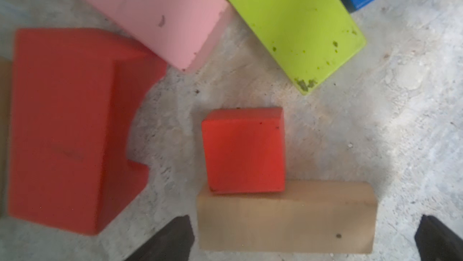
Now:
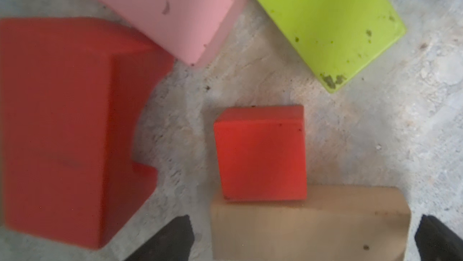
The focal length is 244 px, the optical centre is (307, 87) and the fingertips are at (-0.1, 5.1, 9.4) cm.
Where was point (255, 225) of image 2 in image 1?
[237, 216]
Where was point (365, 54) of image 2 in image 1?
[332, 62]
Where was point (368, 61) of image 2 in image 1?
[336, 68]
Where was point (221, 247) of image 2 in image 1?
[206, 237]
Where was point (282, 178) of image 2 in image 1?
[262, 171]
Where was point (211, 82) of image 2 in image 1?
[200, 87]
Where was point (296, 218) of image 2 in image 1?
[275, 208]
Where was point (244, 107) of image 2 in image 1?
[230, 109]
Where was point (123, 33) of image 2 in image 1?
[123, 42]
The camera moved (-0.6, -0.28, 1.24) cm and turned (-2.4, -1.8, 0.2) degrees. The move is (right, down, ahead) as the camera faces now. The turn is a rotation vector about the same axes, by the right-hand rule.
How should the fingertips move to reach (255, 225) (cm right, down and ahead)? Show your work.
Match in image 1: (237, 216)
Lens distortion: small
Without the rotation = (237, 216) rotated by (2.4, 1.8, -0.2) degrees = (247, 202)
Parallax in y = 202 - 225 = -23 px
Pixels from centre = 202 - 87 = 115 px
Depth = (focal length * move down - pixels from centre * move ahead) / parallax = (244 * (-0.28) - 115 * 1.24) / (-23) = (-68.32 - 142.6) / (-23) = -210.92 / (-23) = 9.2 cm
Right of the camera: about -2.0 cm
Down from the camera: about 4.8 cm
Offset = (right, down, depth) - fingertips = (-2.0, 4.8, 9.2) - (-0.1, 5.1, 9.4) = (-1.9, -0.3, -0.2) cm
Between the fingers? yes
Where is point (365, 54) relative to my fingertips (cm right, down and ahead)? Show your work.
Match in image 1: (332, 62)
Lens distortion: small
Without the rotation = (332, 62) rotated by (2.4, 1.8, -0.2) degrees = (340, 51)
Parallax in x = 340 - 365 = -25 px
Pixels from centre = 340 - 307 = 33 px
Depth = (focal length * move right - pixels from centre * move ahead) / parallax = (244 * (-0.6) - 33 * 1.24) / (-25) = (-146.4 - 40.92) / (-25) = -187.32 / (-25) = 7.5 cm
Right of the camera = (x - centre x) * depth / focal length = (365 - 307) * 7.5 / 244 = 1.8 cm
Down from the camera = (y - centre y) * depth / focal length = (54 - 87) * 7.5 / 244 = -1.0 cm
Offset = (right, down, depth) - fingertips = (1.8, -1.0, 7.5) - (-0.1, 5.1, 9.4) = (1.9, -6.1, -1.9) cm
Between the fingers? no
